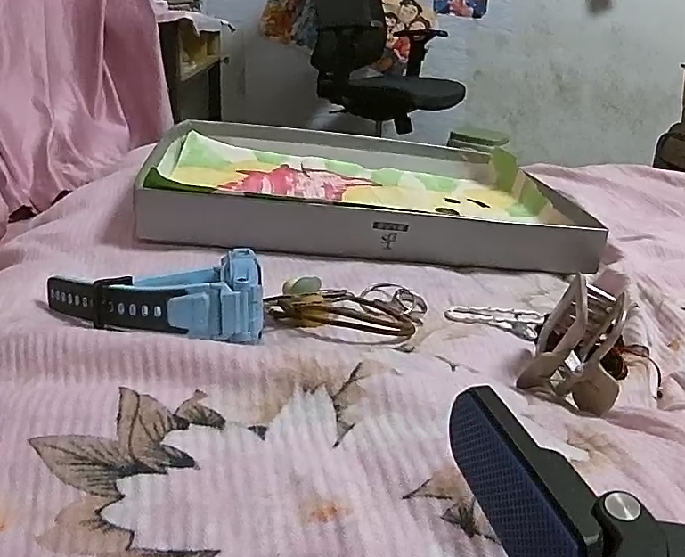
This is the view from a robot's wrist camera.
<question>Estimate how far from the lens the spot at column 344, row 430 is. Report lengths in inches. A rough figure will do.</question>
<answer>7 inches.</answer>
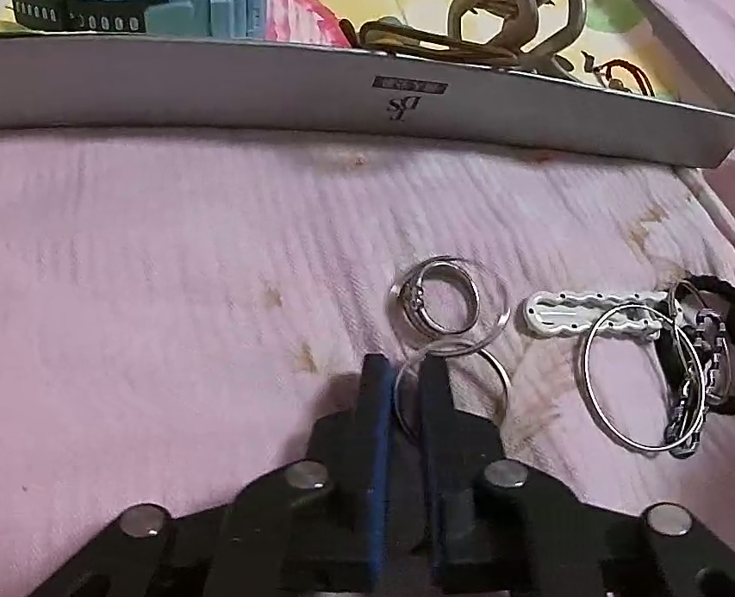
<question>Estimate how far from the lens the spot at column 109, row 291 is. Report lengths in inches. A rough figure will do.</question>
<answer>4 inches.</answer>
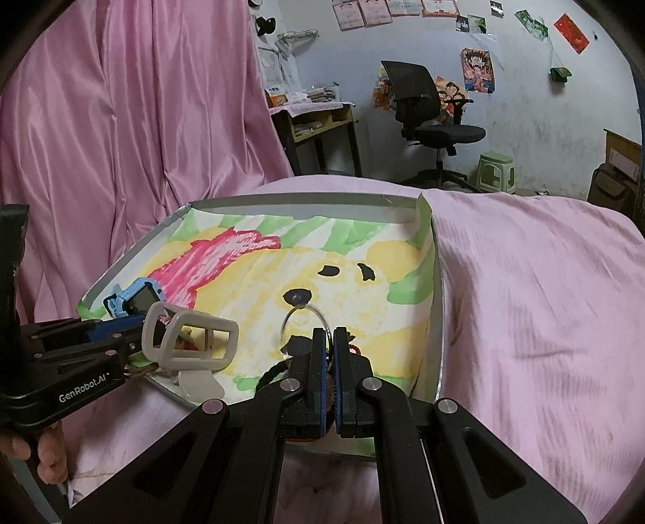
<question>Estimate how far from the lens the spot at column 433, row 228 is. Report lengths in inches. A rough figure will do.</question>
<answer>8 inches.</answer>
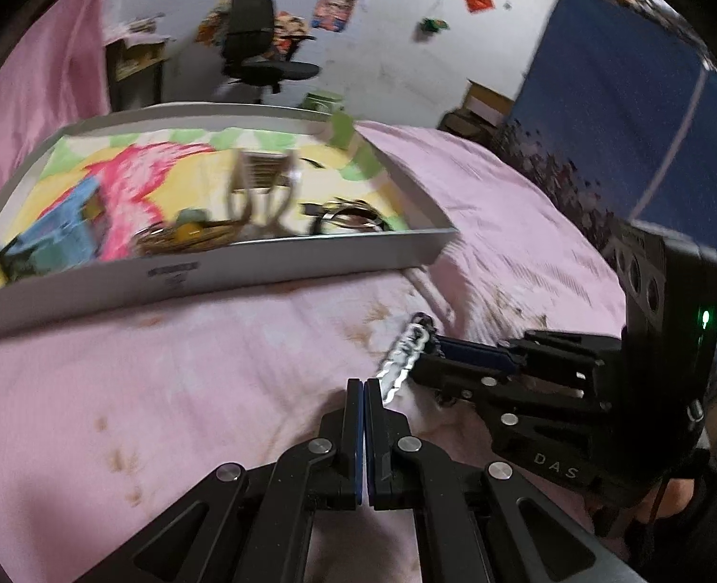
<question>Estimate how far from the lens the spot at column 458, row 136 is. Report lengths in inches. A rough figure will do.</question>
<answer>51 inches.</answer>
